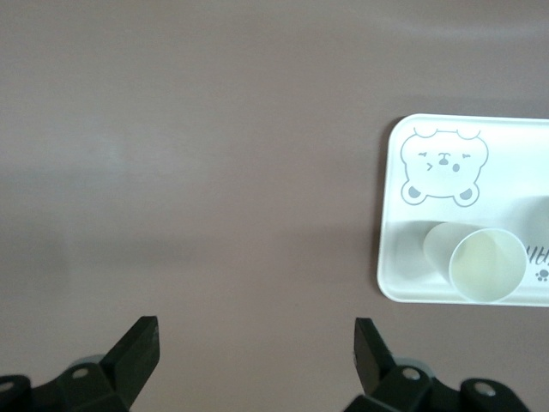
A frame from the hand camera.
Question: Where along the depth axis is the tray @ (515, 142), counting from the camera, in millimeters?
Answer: That's 382 mm.

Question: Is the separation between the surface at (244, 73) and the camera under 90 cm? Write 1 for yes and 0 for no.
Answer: 1

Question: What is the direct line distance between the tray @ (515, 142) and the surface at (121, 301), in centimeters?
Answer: About 51 cm.

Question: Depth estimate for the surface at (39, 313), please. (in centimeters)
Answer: Roughly 42 cm.

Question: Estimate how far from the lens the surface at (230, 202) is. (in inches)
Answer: It's roughly 16 in from the lens.

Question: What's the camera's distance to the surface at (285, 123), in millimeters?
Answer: I'd estimate 382 mm.

